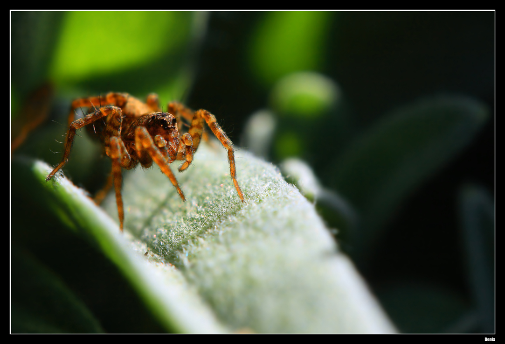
The direct distance between the spider at (144, 136) and pixel (145, 63) works out to 0.4 in.
Seen from the camera, pixel (391, 165) lies at a depth of 1.7 in.
In this image, the depth of the spider at (144, 136) is roughly 1.6 in.
Along the camera's viewing axis, pixel (145, 63) is 1.8 in out.
The vector from pixel (381, 61) to pixel (58, 98) has a length of 1.2 in.
Pixel (58, 98) has a depth from the camera of 1.8 in.
The distance from the camera to pixel (381, 61) comes out to 2.0 in.
